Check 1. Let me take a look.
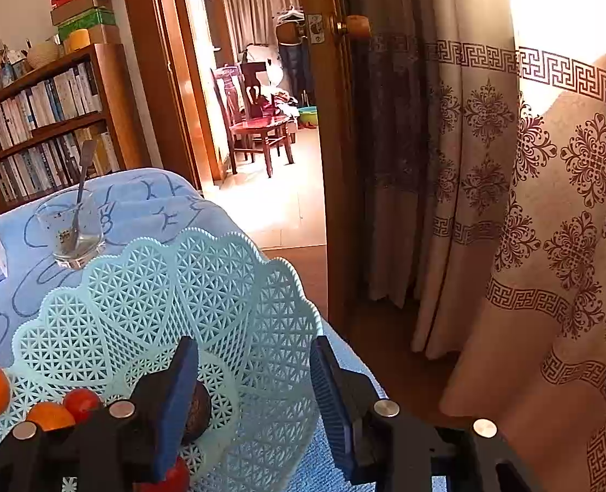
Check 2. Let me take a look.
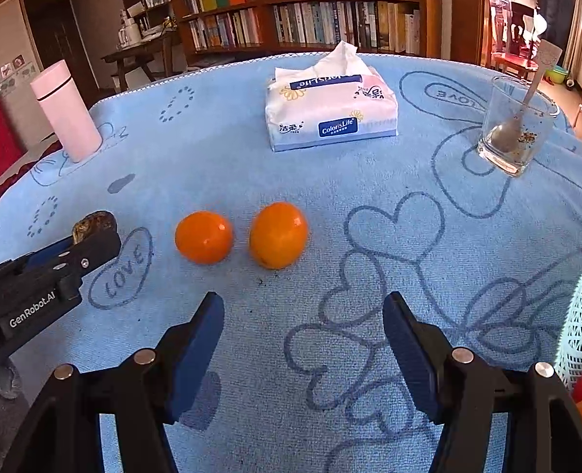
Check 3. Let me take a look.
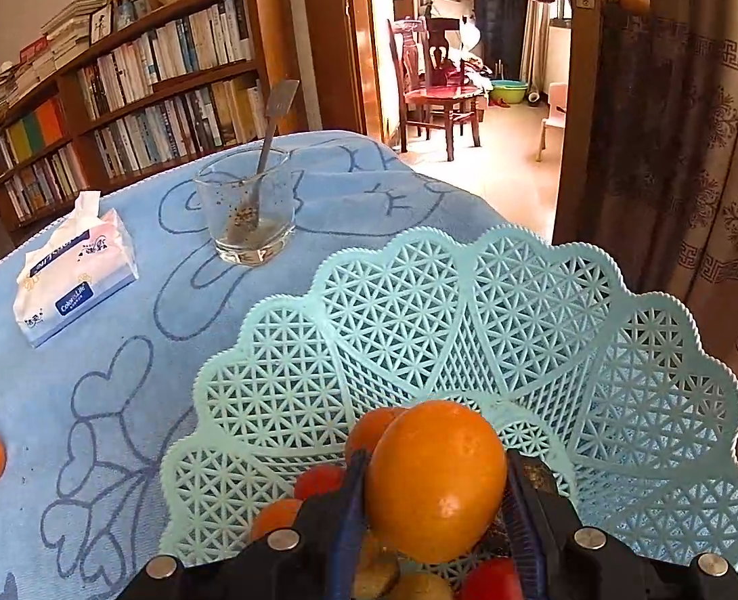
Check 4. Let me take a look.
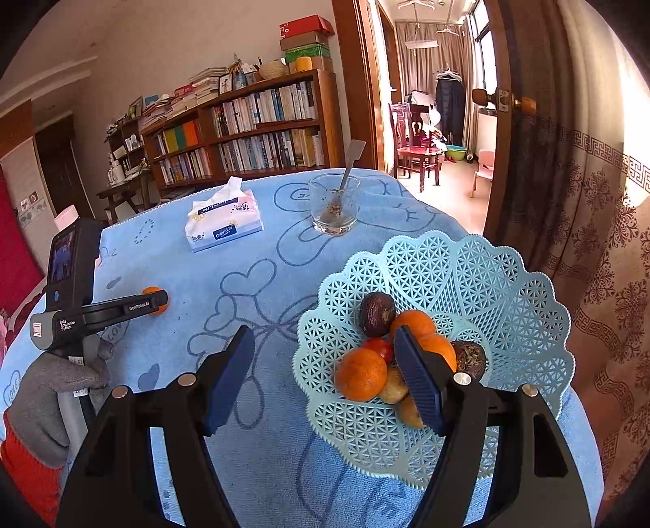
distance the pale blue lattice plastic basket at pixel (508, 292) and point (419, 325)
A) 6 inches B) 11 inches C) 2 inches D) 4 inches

D

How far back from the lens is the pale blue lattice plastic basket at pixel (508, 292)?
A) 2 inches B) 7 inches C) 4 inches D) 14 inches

B

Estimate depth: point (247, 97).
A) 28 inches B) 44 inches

B

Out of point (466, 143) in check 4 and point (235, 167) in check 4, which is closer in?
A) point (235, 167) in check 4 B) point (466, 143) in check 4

A

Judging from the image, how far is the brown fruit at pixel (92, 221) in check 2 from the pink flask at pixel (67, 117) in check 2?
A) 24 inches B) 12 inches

B

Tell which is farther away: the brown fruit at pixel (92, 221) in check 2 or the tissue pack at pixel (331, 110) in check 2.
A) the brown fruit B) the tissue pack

B

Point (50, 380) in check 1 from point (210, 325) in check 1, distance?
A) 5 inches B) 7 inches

A

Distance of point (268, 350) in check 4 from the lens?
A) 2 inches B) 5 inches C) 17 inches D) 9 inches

D

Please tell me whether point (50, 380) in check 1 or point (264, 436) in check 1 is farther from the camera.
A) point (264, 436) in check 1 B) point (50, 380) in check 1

B

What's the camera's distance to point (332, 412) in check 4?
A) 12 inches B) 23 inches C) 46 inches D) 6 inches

D

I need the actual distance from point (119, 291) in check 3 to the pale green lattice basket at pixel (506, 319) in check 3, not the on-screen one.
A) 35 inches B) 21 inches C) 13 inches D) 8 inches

C

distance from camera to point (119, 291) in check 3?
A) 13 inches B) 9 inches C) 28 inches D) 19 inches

A

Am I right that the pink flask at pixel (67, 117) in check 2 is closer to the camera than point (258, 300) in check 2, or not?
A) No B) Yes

A

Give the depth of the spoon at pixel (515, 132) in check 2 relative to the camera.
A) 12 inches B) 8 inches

B

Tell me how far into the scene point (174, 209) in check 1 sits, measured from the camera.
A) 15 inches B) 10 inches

A

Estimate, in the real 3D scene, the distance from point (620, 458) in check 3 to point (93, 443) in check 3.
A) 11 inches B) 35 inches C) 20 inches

A

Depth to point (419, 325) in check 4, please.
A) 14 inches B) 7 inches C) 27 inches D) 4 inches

B

